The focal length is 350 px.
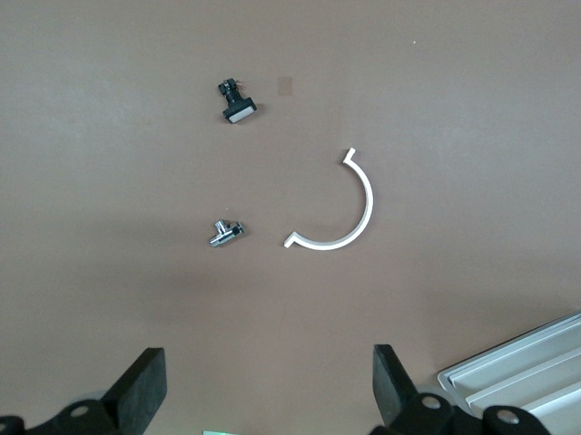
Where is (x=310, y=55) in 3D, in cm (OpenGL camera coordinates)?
(2.7, 26.6, -56.0)

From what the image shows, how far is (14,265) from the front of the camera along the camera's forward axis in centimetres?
62.5

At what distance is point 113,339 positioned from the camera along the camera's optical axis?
0.64 metres

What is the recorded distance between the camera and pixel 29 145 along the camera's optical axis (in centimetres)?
59.4

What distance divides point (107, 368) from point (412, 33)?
0.79 metres

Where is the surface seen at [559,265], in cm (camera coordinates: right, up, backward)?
(45.5, -7.6, -59.5)

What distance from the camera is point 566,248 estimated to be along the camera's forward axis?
59.1 cm

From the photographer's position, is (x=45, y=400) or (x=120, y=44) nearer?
(x=120, y=44)

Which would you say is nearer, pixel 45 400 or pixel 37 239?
pixel 37 239

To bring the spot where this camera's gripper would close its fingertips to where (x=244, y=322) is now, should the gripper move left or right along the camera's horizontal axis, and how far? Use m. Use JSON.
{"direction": "left", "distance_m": 0.076}

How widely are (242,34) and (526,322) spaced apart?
2.245 feet

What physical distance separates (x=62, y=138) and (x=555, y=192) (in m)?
0.83

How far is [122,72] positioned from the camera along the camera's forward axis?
57.3 cm

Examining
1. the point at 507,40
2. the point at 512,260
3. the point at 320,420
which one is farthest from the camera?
the point at 320,420

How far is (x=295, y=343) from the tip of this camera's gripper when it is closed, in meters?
0.49

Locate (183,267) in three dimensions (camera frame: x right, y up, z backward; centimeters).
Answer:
(-19.2, -8.1, -61.7)

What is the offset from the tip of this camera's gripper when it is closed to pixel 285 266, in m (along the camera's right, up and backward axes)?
(-0.003, -0.017, -0.447)

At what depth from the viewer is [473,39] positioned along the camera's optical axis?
549 mm

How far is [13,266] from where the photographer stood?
24.62 inches

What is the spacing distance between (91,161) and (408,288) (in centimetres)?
58.6

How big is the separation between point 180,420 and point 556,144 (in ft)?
2.69

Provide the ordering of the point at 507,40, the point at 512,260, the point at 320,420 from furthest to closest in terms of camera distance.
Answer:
the point at 320,420 > the point at 512,260 > the point at 507,40

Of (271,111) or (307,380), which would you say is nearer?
(271,111)

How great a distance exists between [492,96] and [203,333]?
0.63 m

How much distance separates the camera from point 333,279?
612mm

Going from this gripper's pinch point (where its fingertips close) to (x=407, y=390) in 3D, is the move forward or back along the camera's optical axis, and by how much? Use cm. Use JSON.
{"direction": "back", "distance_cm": 4.9}

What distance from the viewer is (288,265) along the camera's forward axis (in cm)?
61.1
